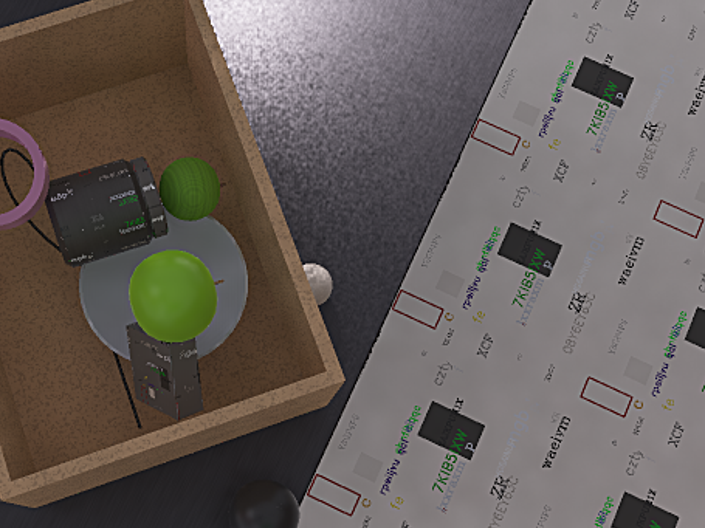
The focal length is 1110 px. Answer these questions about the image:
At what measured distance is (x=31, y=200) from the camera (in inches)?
37.08

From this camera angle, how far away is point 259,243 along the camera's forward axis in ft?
3.56

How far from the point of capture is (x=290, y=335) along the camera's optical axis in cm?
108.5

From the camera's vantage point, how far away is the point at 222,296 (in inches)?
43.00

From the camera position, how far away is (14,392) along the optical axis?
1.06 meters

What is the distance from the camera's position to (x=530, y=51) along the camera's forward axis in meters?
2.08

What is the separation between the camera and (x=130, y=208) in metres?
1.00

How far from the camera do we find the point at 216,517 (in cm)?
105.6

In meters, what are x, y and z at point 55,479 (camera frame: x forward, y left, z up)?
(0.884, 0.242, -0.176)

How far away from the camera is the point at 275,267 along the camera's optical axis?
1.03 meters

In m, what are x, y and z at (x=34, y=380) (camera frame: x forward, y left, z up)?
(1.065, 0.311, -0.114)
